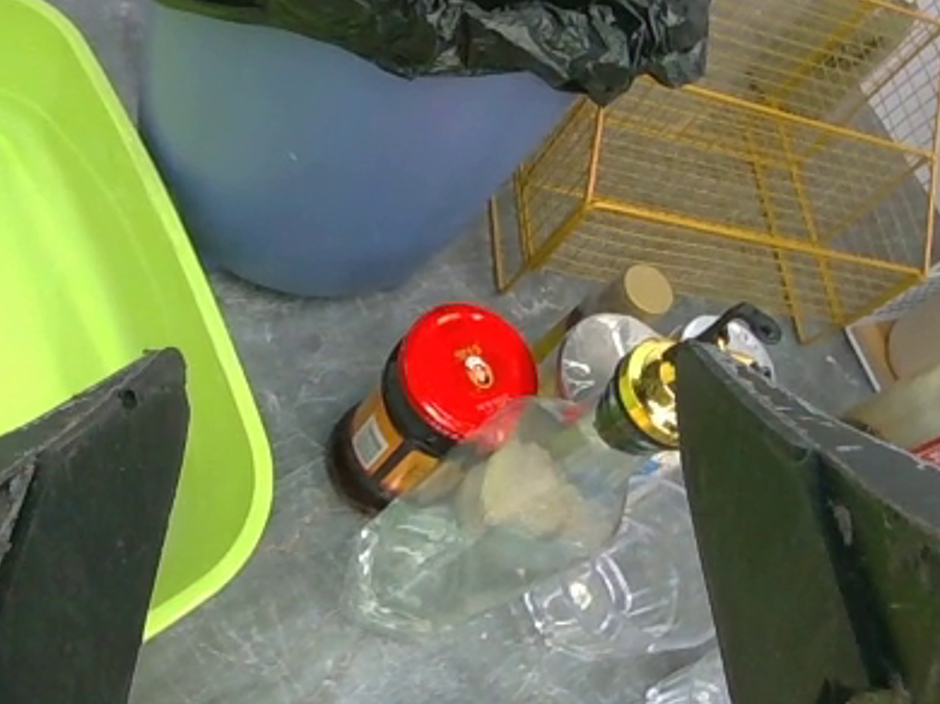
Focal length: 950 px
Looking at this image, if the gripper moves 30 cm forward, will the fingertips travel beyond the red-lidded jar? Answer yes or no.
yes
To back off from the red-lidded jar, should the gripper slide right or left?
left
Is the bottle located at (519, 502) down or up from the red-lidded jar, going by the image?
down
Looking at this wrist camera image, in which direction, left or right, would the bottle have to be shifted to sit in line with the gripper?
left
